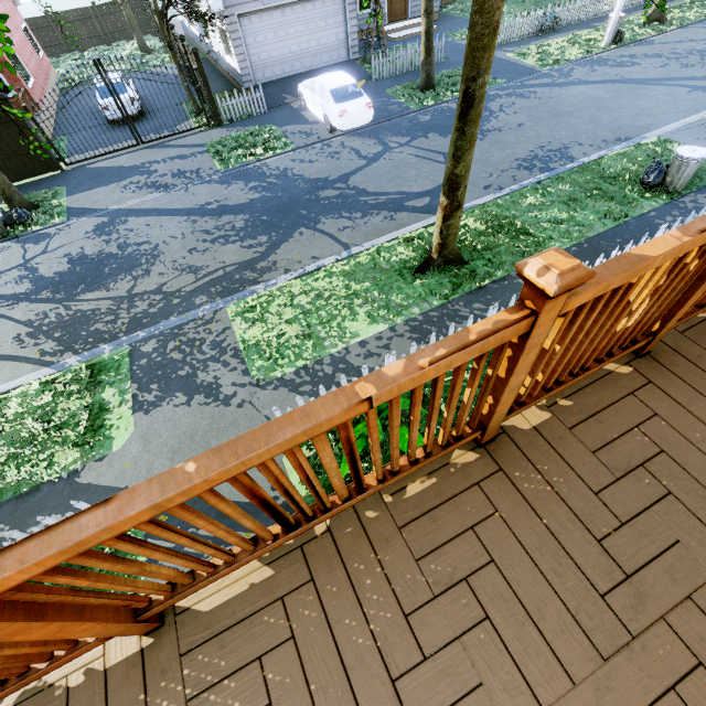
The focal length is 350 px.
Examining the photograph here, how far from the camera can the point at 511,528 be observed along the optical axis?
1553 mm

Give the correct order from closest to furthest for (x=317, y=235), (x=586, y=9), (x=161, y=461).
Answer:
(x=161, y=461), (x=317, y=235), (x=586, y=9)

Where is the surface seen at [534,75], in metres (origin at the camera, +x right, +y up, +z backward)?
(8.14, 12.45, -15.84)

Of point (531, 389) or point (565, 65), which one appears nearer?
point (531, 389)

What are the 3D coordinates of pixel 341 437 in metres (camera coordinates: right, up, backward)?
(-0.04, -0.26, -1.07)

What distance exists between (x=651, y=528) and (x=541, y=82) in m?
19.7

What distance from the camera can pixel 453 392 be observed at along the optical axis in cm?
123

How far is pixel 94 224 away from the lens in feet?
38.1

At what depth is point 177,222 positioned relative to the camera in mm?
11172

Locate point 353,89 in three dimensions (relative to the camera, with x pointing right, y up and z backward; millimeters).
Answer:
(22, 10557, -14164)

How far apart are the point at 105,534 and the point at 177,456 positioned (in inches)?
238

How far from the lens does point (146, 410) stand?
6.82m

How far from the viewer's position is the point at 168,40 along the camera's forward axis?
47.4 ft

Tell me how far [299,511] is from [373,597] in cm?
50

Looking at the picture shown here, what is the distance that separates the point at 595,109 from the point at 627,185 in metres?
5.67

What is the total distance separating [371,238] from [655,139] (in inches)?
395

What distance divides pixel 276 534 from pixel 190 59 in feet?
67.6

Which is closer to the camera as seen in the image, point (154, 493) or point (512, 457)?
point (154, 493)

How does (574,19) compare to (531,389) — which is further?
(574,19)

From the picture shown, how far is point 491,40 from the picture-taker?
5195 millimetres

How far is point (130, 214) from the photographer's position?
11.8 metres

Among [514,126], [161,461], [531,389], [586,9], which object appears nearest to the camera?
[531,389]

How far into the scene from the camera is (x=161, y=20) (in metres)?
14.0
